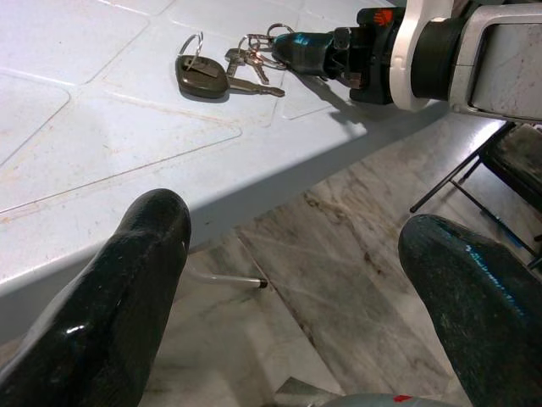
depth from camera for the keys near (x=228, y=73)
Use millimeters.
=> ~238 mm
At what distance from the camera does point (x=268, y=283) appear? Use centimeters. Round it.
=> ~95 cm
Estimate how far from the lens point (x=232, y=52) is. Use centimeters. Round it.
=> ~26 cm
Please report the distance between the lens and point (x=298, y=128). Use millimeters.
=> ~226 mm
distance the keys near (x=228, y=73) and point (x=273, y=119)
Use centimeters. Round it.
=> ~5 cm
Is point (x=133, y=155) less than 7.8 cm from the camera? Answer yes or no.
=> no
